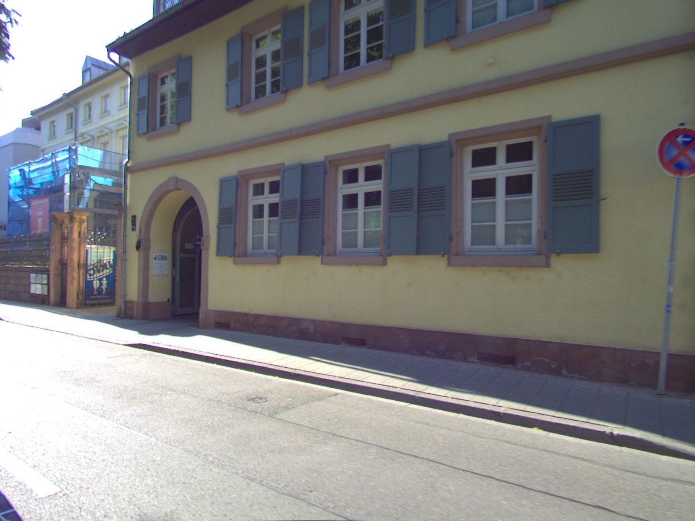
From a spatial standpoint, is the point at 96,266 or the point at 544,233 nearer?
the point at 544,233

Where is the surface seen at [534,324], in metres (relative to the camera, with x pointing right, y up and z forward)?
(2.71, -0.91, 6.54)

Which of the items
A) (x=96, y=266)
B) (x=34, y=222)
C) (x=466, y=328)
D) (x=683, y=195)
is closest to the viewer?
(x=683, y=195)

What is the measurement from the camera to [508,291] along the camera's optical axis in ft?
22.2

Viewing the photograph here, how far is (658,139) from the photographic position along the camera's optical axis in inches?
227

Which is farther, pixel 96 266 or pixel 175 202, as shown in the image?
pixel 96 266

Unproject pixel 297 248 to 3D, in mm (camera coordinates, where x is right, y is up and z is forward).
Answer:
(-1054, 234, 8938)

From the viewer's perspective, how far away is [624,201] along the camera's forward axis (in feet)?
19.7

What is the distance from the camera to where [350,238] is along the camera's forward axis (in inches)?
344

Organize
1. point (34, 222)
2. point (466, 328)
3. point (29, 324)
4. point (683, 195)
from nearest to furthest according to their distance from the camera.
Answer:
1. point (683, 195)
2. point (466, 328)
3. point (29, 324)
4. point (34, 222)

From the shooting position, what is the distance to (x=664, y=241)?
577 centimetres

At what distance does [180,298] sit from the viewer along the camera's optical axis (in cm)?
1332

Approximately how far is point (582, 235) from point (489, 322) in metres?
1.78

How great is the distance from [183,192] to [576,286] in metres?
9.90

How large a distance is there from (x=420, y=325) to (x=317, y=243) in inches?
103

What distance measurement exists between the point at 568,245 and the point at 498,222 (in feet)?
3.64

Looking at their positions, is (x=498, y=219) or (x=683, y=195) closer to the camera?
(x=683, y=195)

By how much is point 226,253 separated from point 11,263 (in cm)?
1465

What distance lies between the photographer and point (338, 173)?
8869 mm

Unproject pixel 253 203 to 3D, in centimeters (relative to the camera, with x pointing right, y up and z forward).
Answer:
(-227, 133, 1022)

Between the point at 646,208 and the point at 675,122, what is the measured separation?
1.04 metres

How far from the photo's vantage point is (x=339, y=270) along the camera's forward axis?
334 inches

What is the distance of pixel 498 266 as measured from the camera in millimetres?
6838
